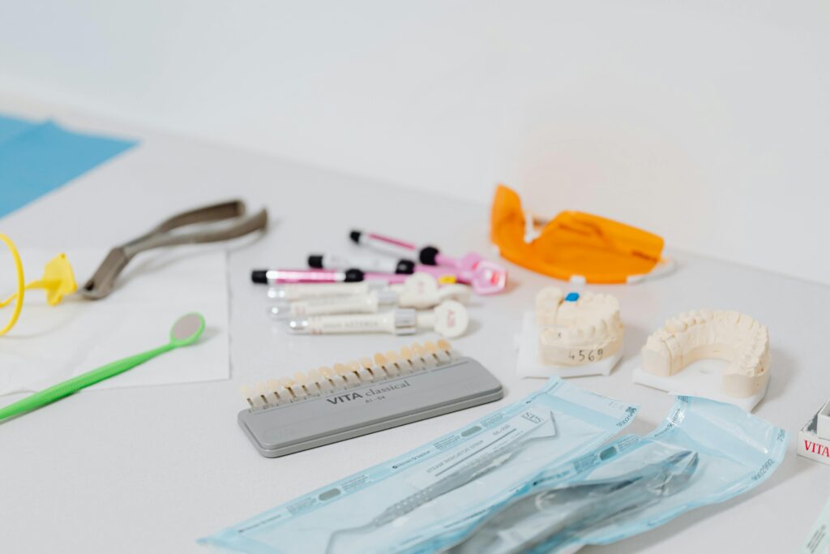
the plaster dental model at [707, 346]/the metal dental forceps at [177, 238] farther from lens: the metal dental forceps
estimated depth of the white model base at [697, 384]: 81 cm
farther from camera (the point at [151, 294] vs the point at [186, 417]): the point at [151, 294]
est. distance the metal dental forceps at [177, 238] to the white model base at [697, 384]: 36 cm
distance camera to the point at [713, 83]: 91 cm
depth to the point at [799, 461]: 75 cm
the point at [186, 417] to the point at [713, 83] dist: 37 cm
